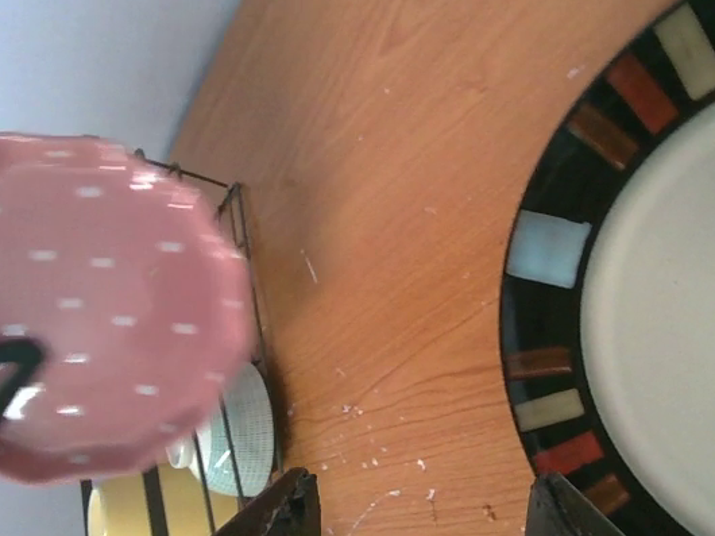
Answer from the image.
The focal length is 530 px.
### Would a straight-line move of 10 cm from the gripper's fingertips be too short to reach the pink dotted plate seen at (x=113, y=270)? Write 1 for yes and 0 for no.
1

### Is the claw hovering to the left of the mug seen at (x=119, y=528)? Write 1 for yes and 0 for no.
0

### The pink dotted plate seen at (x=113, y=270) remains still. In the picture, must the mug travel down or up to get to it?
up

